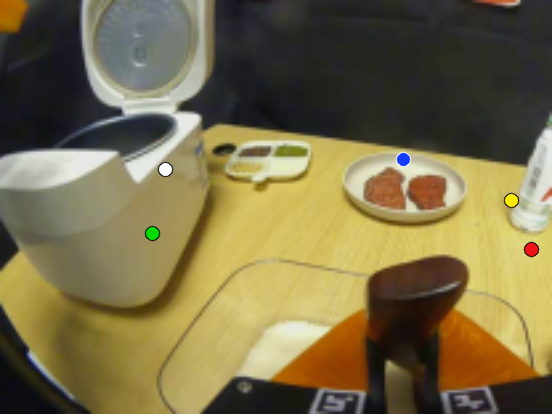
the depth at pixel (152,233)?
about 12.0 in
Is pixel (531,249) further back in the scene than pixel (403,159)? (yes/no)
no
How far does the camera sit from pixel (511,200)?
about 16.1 in
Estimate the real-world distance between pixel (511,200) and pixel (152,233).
about 20.5 in
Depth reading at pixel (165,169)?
about 12.7 in
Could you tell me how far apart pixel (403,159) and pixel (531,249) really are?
about 11.5 in
